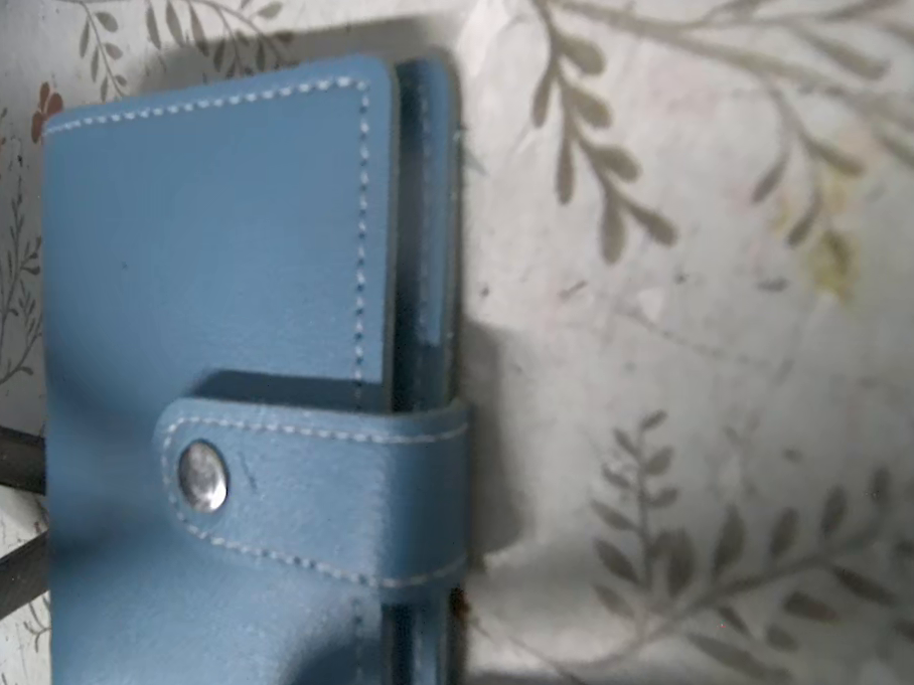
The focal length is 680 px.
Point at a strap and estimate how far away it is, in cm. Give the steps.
Position in the image: (345, 502)
Endpoints: (309, 572), (312, 409)
Size in the image = √((312 - 309)² + (572 - 409)²) = 163 px
Real size ≈ 1.9 cm
Distance = focal length × real size / size in the image = 680 × 1.9 / 163 = 7.9 cm
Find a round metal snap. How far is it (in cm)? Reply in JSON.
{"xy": [204, 473], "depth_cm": 9.1}
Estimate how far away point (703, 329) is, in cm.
7.0
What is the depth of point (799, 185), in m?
0.063
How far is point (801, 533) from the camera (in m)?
0.066
